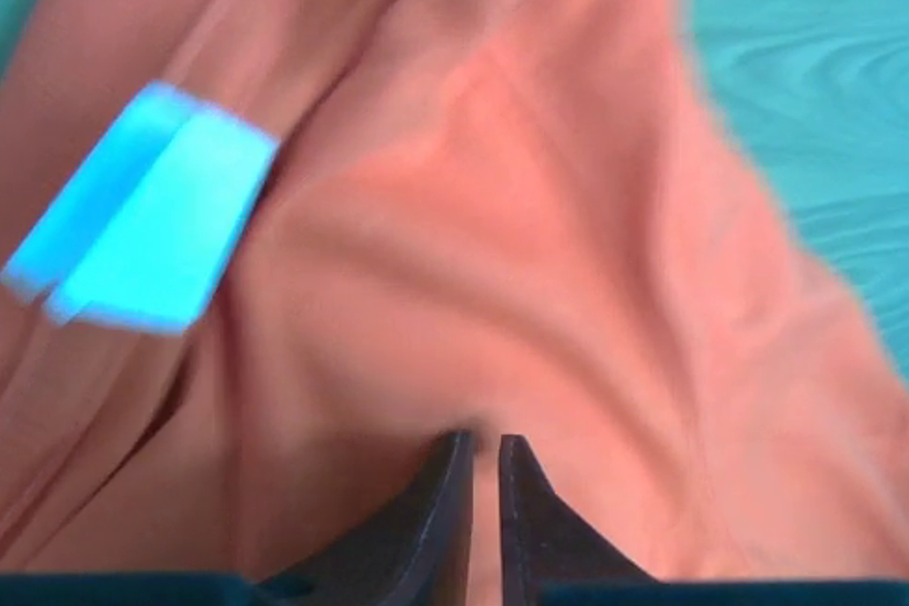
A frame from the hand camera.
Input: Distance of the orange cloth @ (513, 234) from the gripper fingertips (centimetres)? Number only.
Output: 4.6
